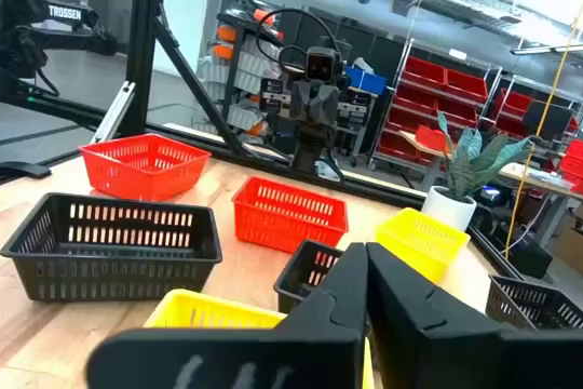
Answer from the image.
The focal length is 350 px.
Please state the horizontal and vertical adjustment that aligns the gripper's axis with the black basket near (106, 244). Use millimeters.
left: 240 mm, down: 115 mm
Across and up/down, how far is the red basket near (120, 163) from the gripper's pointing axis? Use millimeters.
left: 272 mm, down: 57 mm
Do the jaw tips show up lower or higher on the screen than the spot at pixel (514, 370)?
higher
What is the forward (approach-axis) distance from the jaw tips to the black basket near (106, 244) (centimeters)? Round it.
22 cm
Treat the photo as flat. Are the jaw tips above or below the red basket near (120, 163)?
below
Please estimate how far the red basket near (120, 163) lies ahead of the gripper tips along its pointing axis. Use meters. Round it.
0.33 m
